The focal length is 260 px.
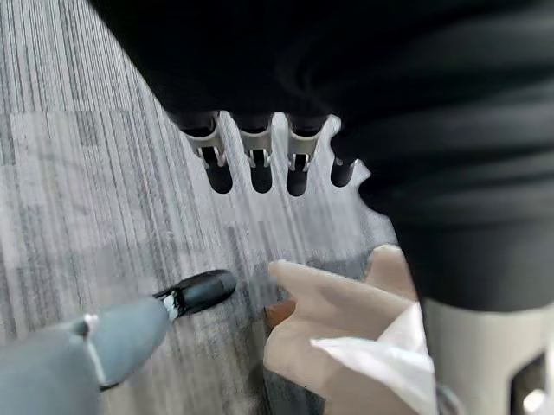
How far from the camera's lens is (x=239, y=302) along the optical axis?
57.8 centimetres

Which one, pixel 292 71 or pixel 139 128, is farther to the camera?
pixel 139 128

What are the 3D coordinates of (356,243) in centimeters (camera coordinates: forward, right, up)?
(69.9, 19.3, -7.4)

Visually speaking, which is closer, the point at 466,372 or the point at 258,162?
the point at 466,372

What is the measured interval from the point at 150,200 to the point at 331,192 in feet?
1.424

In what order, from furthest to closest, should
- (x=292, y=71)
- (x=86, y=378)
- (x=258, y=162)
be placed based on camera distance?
(x=86, y=378), (x=258, y=162), (x=292, y=71)

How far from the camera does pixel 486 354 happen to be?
0.067 metres

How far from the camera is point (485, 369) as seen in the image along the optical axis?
0.228ft

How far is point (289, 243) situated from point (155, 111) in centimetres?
42.4

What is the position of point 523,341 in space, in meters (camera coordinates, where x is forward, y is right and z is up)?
(0.065, 0.059, -0.031)

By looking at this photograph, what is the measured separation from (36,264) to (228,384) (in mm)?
431

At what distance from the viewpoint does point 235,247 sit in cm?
59.2

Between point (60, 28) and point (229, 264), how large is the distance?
0.620m

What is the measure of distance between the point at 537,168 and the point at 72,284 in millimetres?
640

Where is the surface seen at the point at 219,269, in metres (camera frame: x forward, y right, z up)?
(0.574, -0.142, -0.118)

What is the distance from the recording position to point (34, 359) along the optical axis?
184mm

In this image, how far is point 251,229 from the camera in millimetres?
610

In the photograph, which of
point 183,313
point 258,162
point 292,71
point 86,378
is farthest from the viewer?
point 183,313

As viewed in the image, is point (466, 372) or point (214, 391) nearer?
point (466, 372)

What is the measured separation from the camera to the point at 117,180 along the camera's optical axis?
53.7 centimetres

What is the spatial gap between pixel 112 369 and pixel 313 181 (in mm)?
557

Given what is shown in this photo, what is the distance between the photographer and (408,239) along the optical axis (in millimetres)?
69

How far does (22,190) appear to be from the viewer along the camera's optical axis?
483mm
